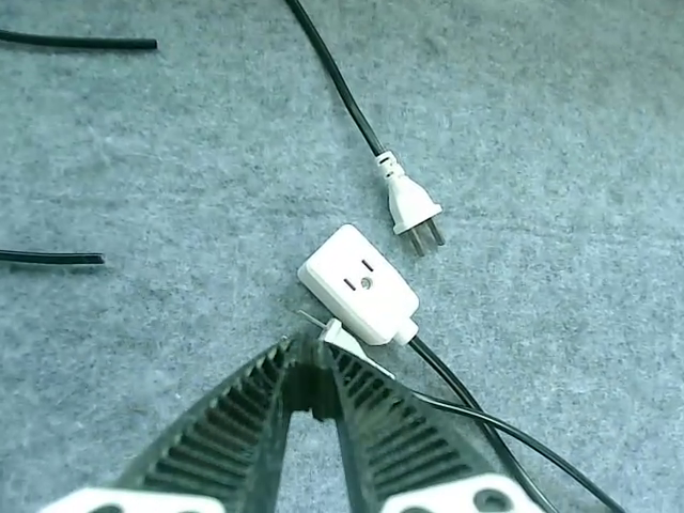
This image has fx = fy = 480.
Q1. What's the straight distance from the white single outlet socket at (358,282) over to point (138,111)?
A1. 127 mm.

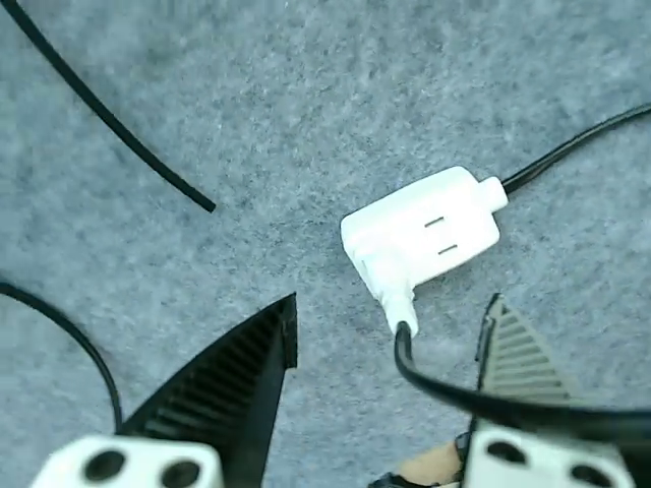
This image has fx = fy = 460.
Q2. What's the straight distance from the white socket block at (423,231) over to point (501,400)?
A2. 72 mm.

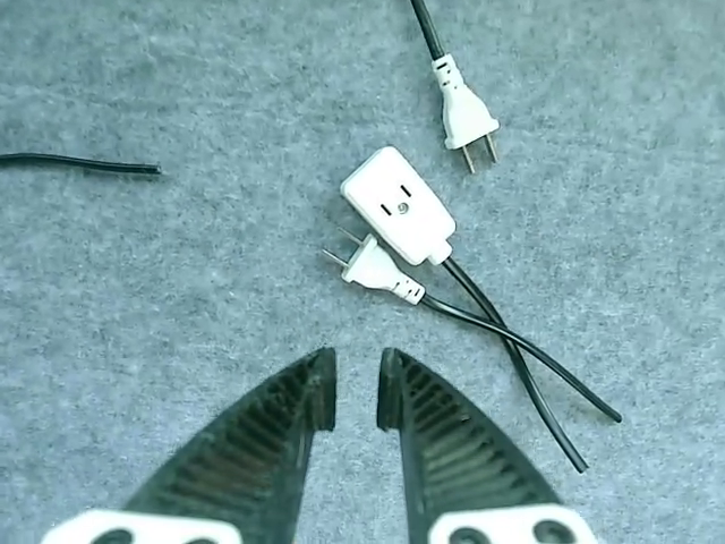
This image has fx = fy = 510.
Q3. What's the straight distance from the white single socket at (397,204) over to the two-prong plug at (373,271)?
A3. 33 mm.

